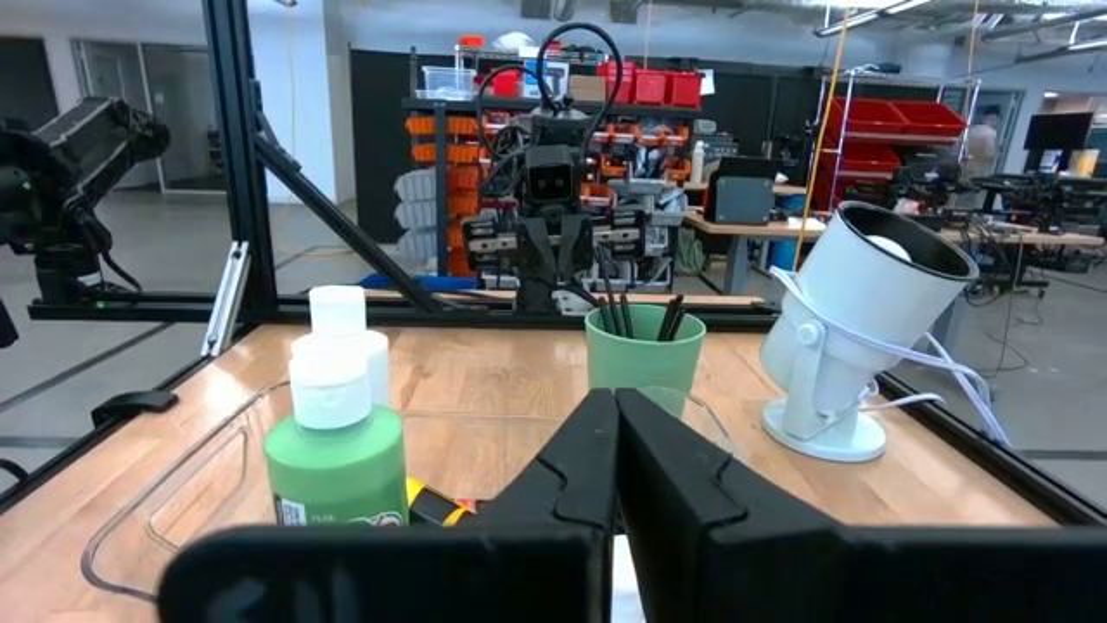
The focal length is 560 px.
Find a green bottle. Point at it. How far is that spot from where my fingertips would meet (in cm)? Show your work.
Where the fingertips would meet: pixel (611, 411), depth ≈ 10.9 cm
Green bottle: pixel (336, 443), depth ≈ 20.0 cm
Forward = object depth − fingertip depth = 20.0 − 10.9 = 9.1 cm
Right of the fingertips ≈ -8.9 cm
Down from the fingertips ≈ 2.7 cm
Straight-line distance = √(forward² + right² + down²) = √(9.1² + (-8.9)² + 2.7²) = 13.0 cm
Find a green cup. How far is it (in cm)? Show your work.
Location: (644, 362)
Edge pixels: (587, 344), (699, 351)
Size in the image = √((699 − 587)² + (351 − 344)²) = 112 px
Real size ≈ 7.6 cm
Depth = focal length × real size ÷ size in the image = 560 × 7.6 ÷ 112 = 38.0 cm
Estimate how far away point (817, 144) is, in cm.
342.8
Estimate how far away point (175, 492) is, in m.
0.388
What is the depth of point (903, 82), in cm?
358.0
